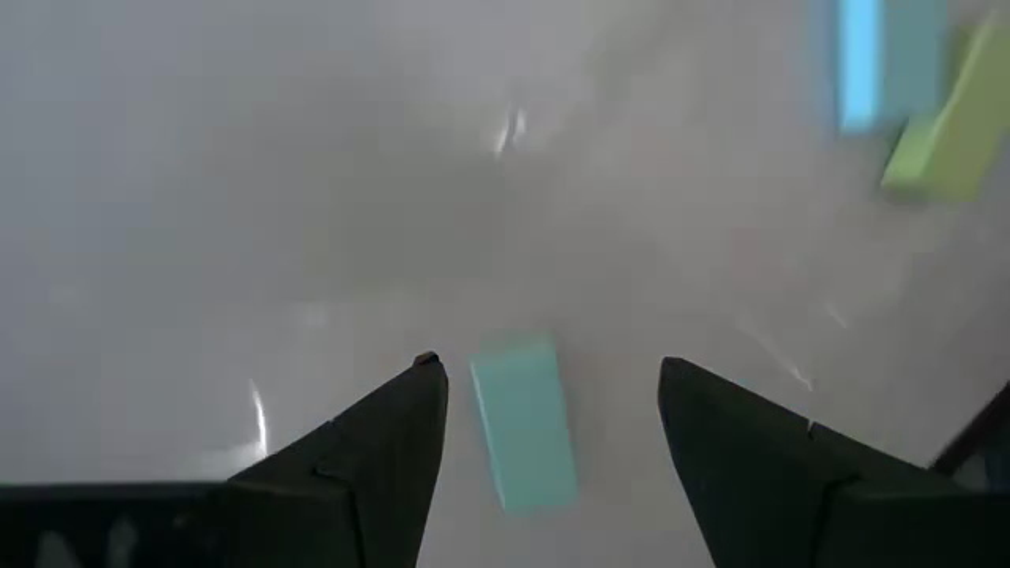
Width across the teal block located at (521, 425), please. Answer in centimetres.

3.2 cm.

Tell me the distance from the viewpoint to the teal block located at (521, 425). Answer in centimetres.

19.2 cm.

